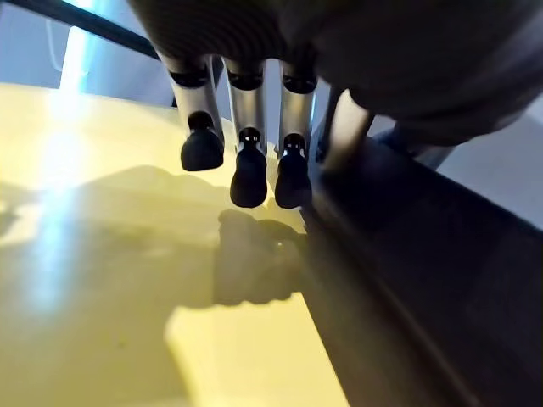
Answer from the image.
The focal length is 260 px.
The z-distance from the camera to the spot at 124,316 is 3.1 in.
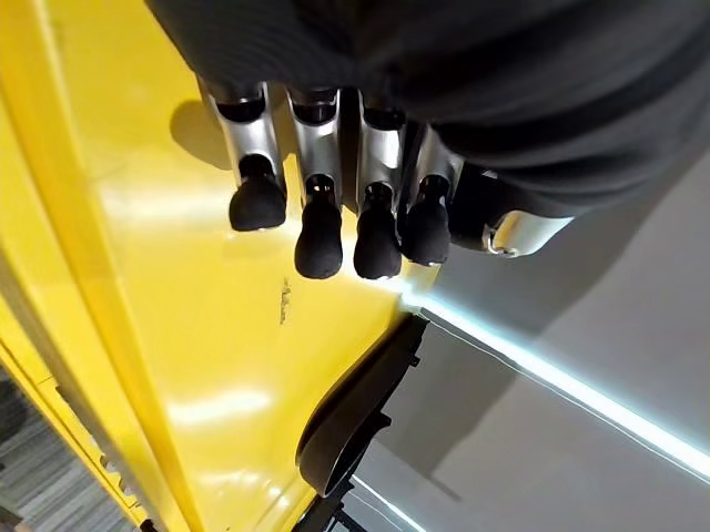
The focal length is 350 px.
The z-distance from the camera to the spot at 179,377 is 6.9 in.
